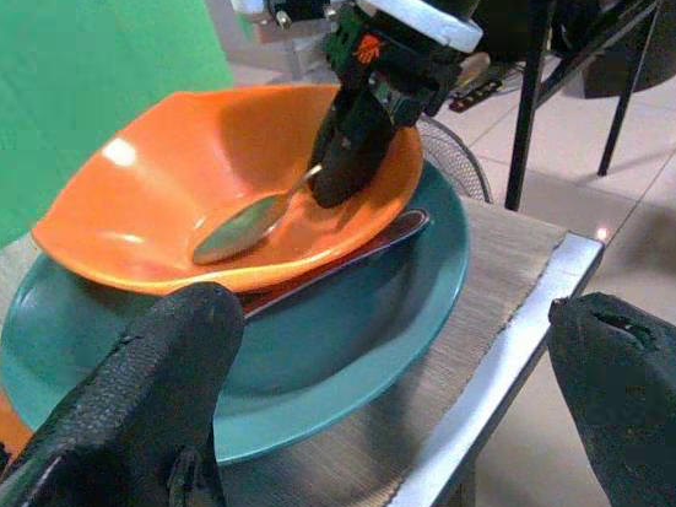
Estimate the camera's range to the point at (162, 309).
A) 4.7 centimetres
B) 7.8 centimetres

B)

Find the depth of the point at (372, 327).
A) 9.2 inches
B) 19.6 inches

A)

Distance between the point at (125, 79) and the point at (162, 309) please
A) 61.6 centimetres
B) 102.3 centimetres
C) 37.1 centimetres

C)

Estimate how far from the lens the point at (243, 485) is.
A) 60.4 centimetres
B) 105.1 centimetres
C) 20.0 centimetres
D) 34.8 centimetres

C)

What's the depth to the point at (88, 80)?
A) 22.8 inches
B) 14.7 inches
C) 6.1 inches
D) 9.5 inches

B)

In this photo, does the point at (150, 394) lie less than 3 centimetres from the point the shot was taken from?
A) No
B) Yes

A)

